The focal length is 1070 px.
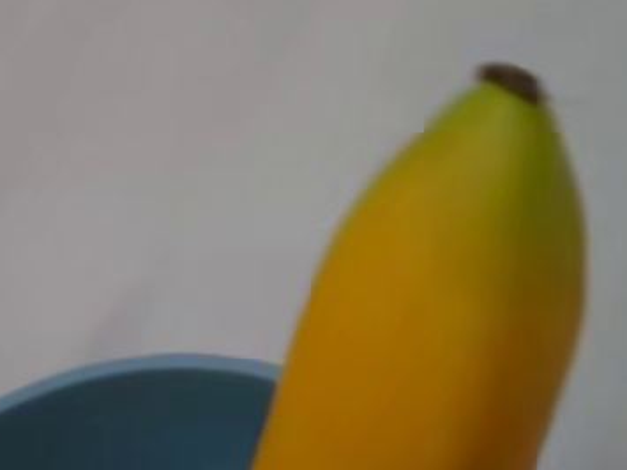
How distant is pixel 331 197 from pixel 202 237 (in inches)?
1.66

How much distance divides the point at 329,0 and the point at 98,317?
0.13 m

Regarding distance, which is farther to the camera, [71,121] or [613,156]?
[71,121]

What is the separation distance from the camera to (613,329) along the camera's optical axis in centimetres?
26.9

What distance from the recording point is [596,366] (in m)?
0.27

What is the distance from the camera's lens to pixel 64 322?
329mm

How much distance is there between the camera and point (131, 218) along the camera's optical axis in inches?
13.39

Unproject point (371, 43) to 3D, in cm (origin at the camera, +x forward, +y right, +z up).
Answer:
(34.2, 1.9, 6.2)

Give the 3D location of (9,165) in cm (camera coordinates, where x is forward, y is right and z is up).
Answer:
(37.1, -10.5, 2.4)

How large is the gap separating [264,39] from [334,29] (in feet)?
0.08

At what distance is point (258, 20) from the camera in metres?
0.36

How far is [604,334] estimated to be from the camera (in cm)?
26.9

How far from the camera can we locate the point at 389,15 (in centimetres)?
34.5

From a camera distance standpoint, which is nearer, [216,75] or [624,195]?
[624,195]

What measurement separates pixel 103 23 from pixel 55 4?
27mm

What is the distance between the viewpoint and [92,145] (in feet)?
1.19

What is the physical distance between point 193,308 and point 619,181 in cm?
12.6

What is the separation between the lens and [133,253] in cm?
33.3

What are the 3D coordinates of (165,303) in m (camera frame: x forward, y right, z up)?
(0.319, -0.044, -0.020)

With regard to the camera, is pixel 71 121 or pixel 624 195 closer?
pixel 624 195

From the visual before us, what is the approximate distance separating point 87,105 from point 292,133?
8.2 centimetres
